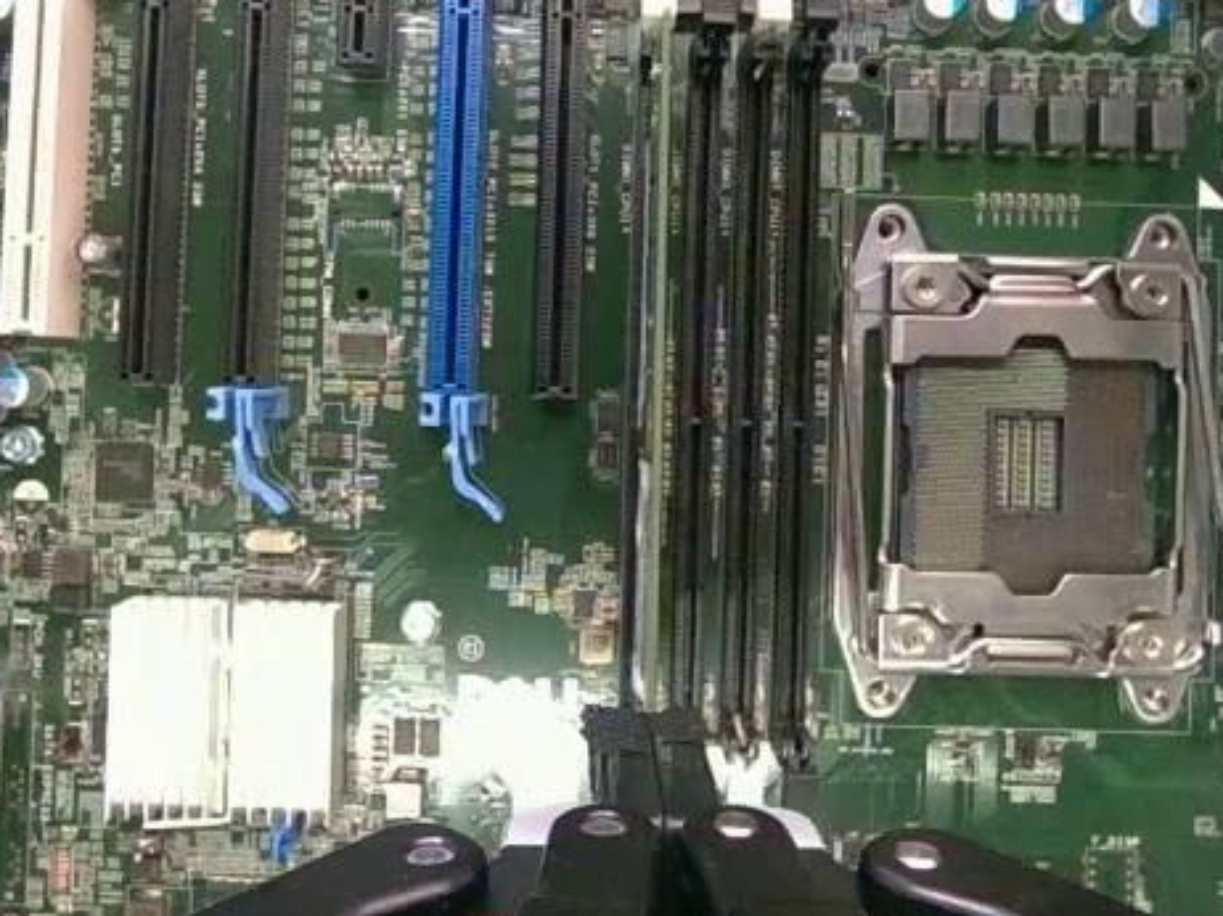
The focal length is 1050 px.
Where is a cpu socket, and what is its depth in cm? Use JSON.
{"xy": [1031, 499], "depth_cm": 21.2}
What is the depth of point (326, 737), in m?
0.202
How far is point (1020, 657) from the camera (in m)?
0.209
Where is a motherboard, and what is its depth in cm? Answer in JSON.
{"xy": [708, 223], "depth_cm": 21.5}
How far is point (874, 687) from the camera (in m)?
0.213
